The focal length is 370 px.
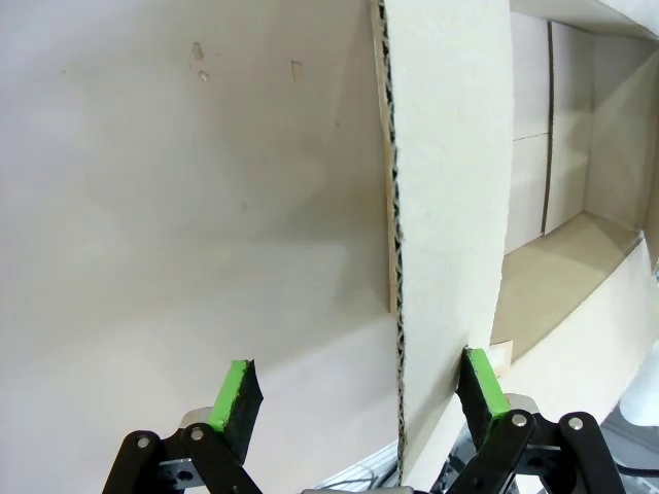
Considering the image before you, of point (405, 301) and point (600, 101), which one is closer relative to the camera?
point (405, 301)

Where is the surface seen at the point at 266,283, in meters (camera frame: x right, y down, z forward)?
(-0.047, 0.012, 0.242)

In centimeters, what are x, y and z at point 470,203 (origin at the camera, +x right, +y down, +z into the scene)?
(4.2, -2.0, 11.1)

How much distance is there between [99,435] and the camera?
216mm

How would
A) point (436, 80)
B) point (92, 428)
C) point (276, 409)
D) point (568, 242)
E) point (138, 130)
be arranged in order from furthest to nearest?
1. point (568, 242)
2. point (276, 409)
3. point (92, 428)
4. point (138, 130)
5. point (436, 80)

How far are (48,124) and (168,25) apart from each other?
0.260 ft

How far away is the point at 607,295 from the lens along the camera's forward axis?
30.0 cm

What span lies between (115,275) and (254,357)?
0.383 ft

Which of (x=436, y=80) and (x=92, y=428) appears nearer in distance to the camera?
(x=436, y=80)

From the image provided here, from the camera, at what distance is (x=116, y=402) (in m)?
0.21

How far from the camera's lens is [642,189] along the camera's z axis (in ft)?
1.16

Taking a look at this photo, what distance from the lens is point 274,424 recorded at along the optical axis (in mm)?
299

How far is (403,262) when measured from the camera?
101 mm

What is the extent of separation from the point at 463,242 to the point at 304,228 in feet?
0.46

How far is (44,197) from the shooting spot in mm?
150

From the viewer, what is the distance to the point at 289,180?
0.729 feet

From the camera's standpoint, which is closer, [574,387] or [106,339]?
[106,339]

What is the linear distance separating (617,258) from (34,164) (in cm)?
50.4

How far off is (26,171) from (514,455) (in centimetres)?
23.6

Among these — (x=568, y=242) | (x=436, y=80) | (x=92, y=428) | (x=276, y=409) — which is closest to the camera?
(x=436, y=80)

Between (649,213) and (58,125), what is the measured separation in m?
0.58

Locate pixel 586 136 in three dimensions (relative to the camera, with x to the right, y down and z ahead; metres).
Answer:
(0.321, -0.167, 0.385)

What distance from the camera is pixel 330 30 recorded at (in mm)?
193
